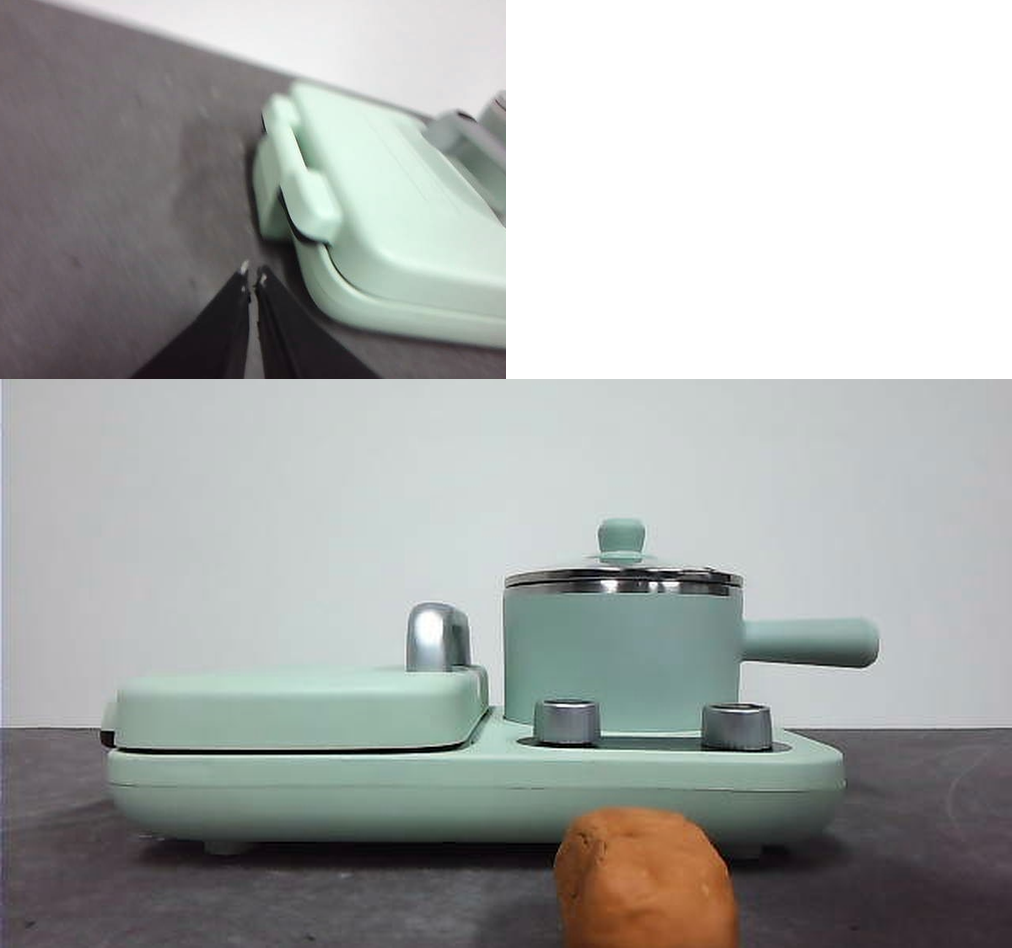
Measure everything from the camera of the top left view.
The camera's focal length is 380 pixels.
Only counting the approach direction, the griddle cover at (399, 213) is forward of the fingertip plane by 119 millimeters.
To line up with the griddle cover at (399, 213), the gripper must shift right.
